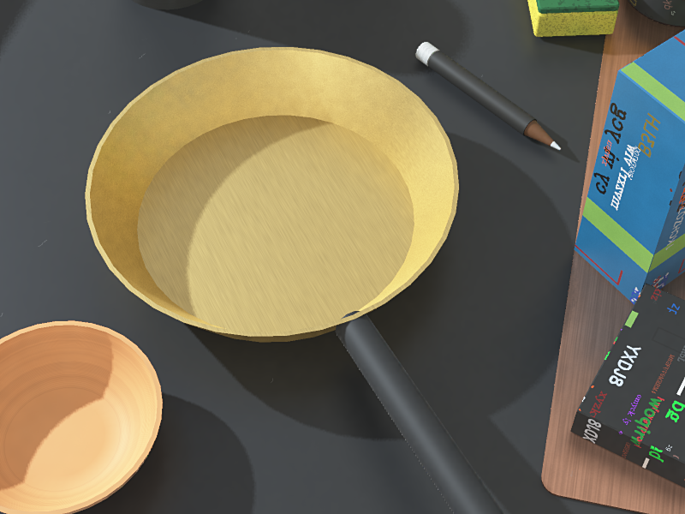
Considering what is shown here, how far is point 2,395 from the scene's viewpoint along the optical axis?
71.7 centimetres

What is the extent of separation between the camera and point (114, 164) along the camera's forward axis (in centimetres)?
79.5

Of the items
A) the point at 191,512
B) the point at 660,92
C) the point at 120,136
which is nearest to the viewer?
the point at 660,92

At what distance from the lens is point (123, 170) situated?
802 millimetres

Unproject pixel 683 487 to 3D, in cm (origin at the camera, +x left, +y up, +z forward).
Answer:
(-19.6, -13.2, 68.7)

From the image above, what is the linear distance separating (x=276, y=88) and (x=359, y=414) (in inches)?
10.11

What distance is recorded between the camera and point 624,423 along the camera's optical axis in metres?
0.682

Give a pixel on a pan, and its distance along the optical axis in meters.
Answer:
(286, 214), 0.805 meters

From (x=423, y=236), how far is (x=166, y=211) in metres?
0.175

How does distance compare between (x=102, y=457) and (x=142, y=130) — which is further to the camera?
(x=142, y=130)

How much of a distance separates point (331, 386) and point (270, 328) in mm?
56

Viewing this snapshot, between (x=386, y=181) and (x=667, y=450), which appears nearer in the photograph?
(x=667, y=450)

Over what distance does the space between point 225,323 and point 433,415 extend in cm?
16.5

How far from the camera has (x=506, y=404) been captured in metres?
0.722

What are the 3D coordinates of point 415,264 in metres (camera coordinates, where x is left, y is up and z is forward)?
(-0.046, -0.005, 0.749)

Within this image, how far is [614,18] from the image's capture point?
89.0cm

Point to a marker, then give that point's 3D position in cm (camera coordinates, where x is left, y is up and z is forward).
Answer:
[483,93], at (-10.1, 11.7, 85.5)

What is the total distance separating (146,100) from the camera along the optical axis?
0.816 meters

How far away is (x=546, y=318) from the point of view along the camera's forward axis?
759mm
